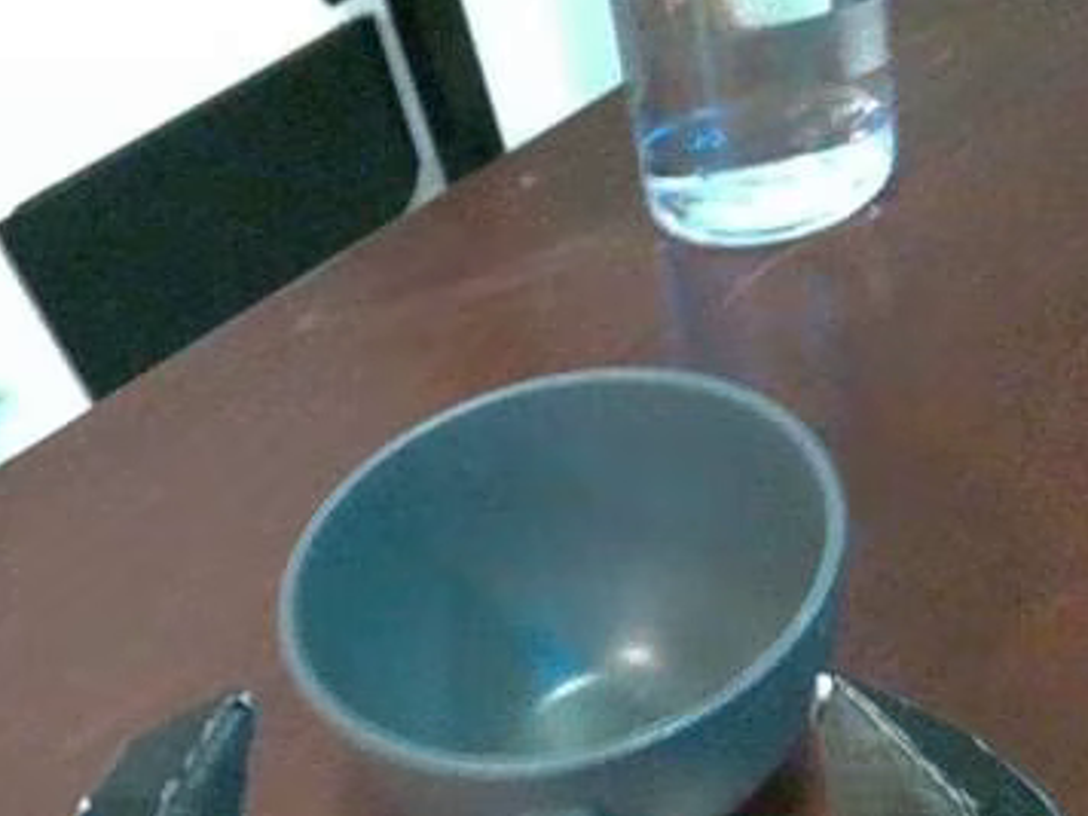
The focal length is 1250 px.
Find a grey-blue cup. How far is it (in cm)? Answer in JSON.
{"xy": [554, 606], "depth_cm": 26.5}
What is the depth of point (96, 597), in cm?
36.2
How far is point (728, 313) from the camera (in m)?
0.369
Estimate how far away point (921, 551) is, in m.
0.275
